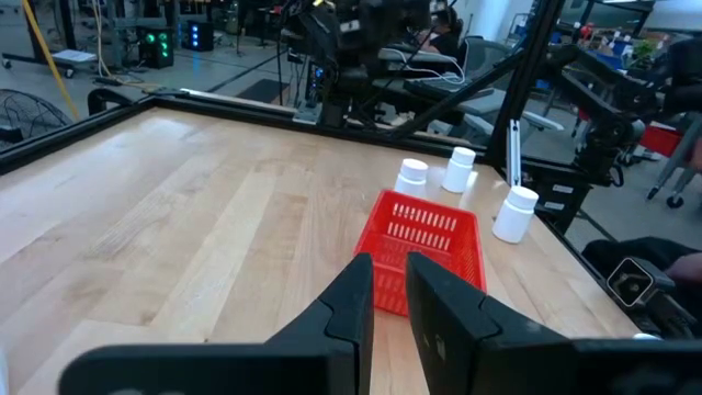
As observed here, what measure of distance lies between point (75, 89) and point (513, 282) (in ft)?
11.713

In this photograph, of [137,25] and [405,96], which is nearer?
[405,96]

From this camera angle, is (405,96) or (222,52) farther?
(222,52)

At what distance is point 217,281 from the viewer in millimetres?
308

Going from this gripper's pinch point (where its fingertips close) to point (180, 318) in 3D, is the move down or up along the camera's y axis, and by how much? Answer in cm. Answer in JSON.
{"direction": "down", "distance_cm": 7.0}

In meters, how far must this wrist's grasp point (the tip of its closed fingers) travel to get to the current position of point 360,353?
0.048

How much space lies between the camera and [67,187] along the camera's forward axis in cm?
39.0

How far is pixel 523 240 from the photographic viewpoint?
1.589 feet

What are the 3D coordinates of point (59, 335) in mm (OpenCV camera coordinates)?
(-198, 90, 236)

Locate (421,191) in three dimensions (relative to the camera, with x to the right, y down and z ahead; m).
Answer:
(0.096, -0.013, 0.505)

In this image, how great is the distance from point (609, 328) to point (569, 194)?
508 mm

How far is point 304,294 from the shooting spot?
31.5 cm

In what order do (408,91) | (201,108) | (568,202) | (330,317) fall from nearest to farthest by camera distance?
(330,317), (201,108), (568,202), (408,91)

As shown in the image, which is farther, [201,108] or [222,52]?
[222,52]

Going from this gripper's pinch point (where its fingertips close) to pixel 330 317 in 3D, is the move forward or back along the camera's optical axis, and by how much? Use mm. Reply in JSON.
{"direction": "back", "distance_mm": 43}

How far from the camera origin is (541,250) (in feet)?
1.536

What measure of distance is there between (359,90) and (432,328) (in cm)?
66.1

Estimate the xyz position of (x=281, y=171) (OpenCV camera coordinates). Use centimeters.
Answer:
(-10.8, -4.3, 53.1)

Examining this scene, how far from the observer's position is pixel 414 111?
3.314ft

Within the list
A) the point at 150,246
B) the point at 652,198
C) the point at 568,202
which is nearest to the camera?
the point at 150,246

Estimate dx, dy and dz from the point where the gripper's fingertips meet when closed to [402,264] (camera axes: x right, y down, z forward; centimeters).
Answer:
(4.2, 5.0, 27.4)

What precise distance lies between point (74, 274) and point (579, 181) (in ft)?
2.879

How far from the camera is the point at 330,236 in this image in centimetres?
40.5

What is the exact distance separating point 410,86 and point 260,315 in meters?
0.845

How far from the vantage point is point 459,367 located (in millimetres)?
66

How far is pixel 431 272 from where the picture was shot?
0.089 m

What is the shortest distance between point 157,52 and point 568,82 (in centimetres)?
401.6
